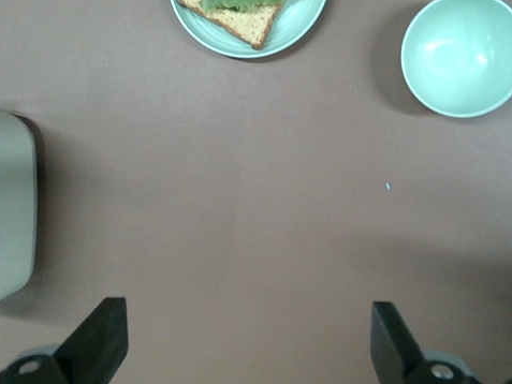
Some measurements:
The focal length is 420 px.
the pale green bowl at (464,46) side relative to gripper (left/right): right
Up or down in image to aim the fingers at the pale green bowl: up
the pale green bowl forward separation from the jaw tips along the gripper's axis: 34.2cm
